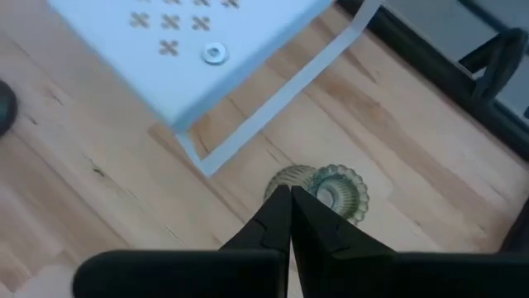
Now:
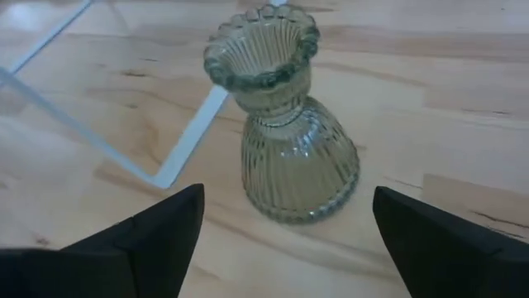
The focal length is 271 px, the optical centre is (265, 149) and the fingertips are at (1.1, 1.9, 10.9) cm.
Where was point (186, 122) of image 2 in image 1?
[235, 125]
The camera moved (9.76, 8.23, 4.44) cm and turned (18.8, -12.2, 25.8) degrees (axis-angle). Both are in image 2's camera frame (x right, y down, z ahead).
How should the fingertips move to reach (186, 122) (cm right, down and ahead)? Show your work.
Match in image 1: (235, 125)
Lens distortion: small
Corrected for the turn = (235, 125) rotated by (-18.8, 12.2, -25.8) degrees = (304, 215)
Shift in x = 304 − 186 = 118 px
Pixels from centre = 304 − 265 = 39 px
Depth = (focal length × move right − pixels from centre × move ahead) / shift = (271 × 9.76 − 39 × 4.44) / 118 = (2644.96 − 173.16) / 118 = 2471.8 / 118 = 20.9 cm
Right of the camera = (x − centre x) × depth / focal length = (186 − 265) × 20.9 / 271 = -6.1 cm
Down from the camera = (y − centre y) × depth / focal length = (122 − 149) × 20.9 / 271 = -2.1 cm
Offset = (right, down, depth) − fingertips = (-6.1, -2.1, 20.9) − (1.1, 1.9, 10.9) = (-7.2, -4.0, 10.0) cm
Is that point where the fingertips would close? no
